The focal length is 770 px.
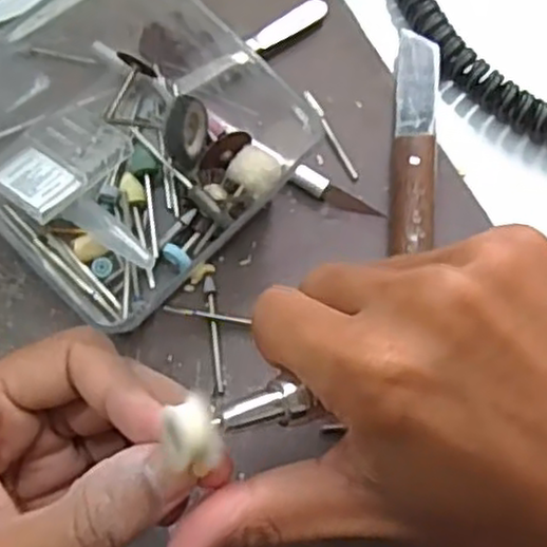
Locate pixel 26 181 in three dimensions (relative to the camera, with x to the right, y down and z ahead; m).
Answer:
(-0.087, -0.033, 0.267)

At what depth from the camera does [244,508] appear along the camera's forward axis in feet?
0.670

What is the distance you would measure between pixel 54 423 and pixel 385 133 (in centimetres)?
16.7

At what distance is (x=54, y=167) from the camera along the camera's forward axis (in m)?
0.269

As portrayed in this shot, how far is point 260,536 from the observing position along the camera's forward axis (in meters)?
0.205

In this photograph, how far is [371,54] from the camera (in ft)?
1.042

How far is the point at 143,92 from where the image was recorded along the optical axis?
291mm

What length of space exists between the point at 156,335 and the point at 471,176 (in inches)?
5.41

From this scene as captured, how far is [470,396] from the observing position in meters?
0.188

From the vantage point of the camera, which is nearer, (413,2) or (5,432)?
(5,432)

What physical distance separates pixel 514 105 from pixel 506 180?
31 mm

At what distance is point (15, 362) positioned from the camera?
0.728 ft

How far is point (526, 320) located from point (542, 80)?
175mm

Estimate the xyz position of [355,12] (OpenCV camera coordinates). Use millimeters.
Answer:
(35, -113, 322)

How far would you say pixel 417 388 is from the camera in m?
0.184

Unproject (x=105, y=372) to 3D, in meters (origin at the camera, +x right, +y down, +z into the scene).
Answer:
(-0.047, 0.027, 0.215)

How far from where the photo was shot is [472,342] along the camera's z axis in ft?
0.617

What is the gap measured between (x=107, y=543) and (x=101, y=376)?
4.3 cm

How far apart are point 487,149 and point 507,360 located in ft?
0.464

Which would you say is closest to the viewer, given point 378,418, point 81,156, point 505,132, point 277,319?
point 378,418

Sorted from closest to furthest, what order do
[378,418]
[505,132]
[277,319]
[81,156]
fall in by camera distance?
1. [378,418]
2. [277,319]
3. [81,156]
4. [505,132]

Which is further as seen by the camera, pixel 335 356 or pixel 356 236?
pixel 356 236

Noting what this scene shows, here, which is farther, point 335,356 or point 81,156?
point 81,156
